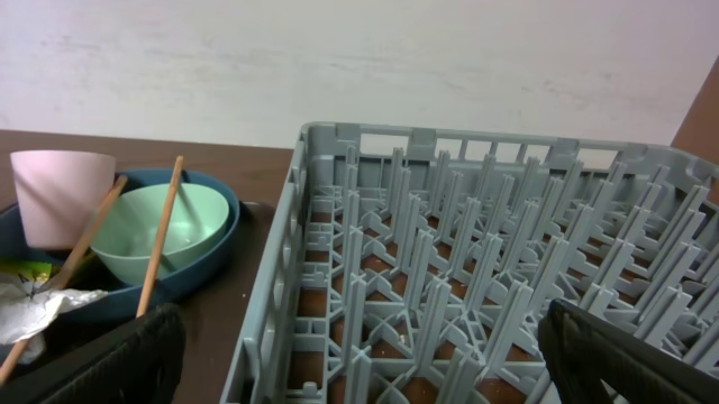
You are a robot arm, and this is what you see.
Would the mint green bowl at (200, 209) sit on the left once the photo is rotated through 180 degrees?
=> no
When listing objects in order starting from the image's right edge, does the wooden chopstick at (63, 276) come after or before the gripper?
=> after
